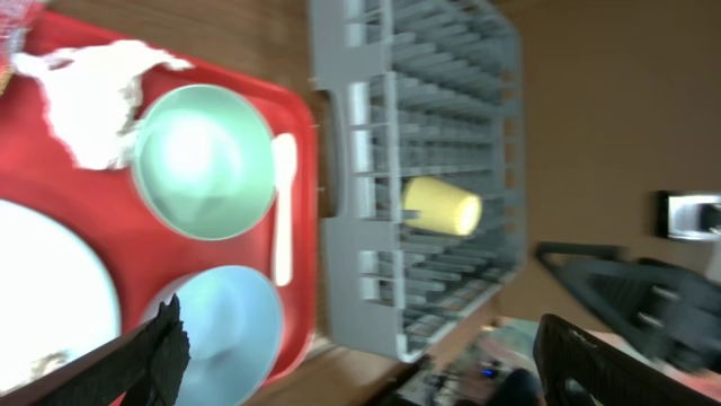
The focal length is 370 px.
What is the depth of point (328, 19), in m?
0.413
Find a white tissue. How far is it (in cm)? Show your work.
Location: (86, 77)
Edges: (100, 46), (115, 168)
Apparent size = √((115 - 100)² + (168 - 46)²) = 123 px
Actual size ≈ 8.0 cm
Depth = focal length · actual size / apparent size = 370 · 8.0 / 123 = 24.1 cm
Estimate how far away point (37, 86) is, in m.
0.235
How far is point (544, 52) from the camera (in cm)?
83.6
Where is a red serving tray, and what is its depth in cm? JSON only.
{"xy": [88, 199], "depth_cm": 25.6}
